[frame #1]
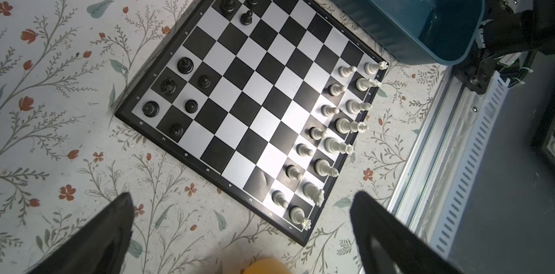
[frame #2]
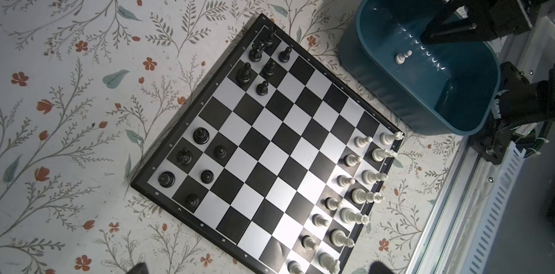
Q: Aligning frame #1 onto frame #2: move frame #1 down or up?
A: Down
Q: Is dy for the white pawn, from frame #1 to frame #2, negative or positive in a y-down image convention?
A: Positive
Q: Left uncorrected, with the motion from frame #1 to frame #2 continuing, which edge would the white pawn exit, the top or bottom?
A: Bottom
